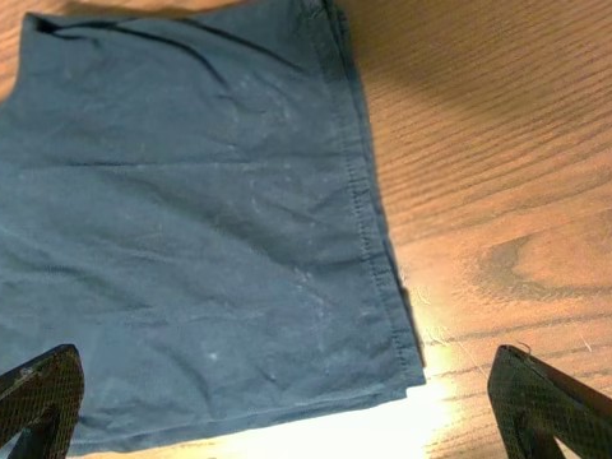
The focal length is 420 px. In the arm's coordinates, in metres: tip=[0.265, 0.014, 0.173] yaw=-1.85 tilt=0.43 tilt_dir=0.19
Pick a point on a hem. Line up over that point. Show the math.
Hem: at (376, 239)
Going straight down, the gripper lands at: (342, 265)
Error right in the picture ≈ 0.022 m
Error up in the picture ≈ 0.018 m
Picture right, in the arm's axes = (cos(yaw), sin(yaw)) = (cos(-1.85), sin(-1.85)) = (-0.276, -0.961)
Picture up, in the arm's axes = (-sin(yaw), cos(yaw)) = (0.961, -0.276)
Move = error right × picture right + error up × picture up = 0.022 × (-0.276, -0.961) + 0.018 × (0.961, -0.276) = (0.011, -0.026) m
New position = tip + move = (0.265, 0.014) + (0.011, -0.026) = (0.276, -0.012) m
Length of the move = √(0.011² + (-0.026)²) = 0.028 m
Already lined up (within 0.02 m)? 0.028 ≥ 0.02, so no
